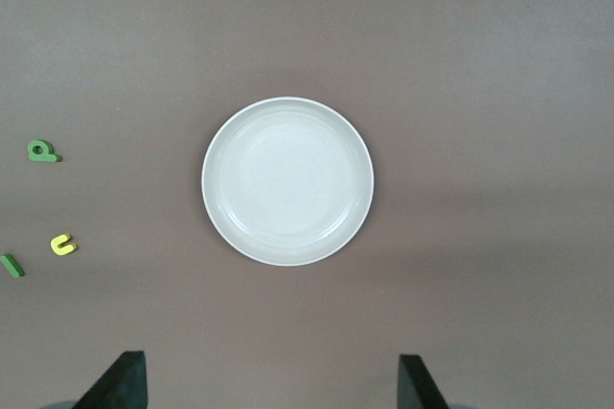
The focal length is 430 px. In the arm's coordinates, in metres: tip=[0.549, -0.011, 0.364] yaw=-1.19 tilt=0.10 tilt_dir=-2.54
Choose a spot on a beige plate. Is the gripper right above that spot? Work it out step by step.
Beige plate: pixel (288, 182)
Where the gripper would land: (285, 195)
Gap right in the image ≈ 0.004 m
Gap up in the image ≈ 0.016 m
Image right, in the arm's axes = (cos(yaw), sin(yaw)) = (cos(-1.19), sin(-1.19)) = (0.372, -0.928)
Image up, in the arm's axes = (-sin(yaw), cos(yaw)) = (0.928, 0.372)
Move = gap right × image right + gap up × image up = 0.004 × (0.372, -0.928) + 0.016 × (0.928, 0.372) = (0.016, 0.002) m
Goal = tip + move = (0.549, -0.011) + (0.016, 0.002) = (0.565, -0.009) m
Distance to move = √(0.016² + 0.002²) = 0.016 m
Lined up (within 0.02 m)? 0.016 < 0.02, so yes
